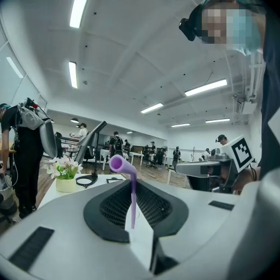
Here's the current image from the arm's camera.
sensor-to-surface at (201, 144) distance: 482 centimeters
measured depth of the surface at (98, 131): 63 centimeters
the surface at (95, 67) distance to camera: 219 centimeters
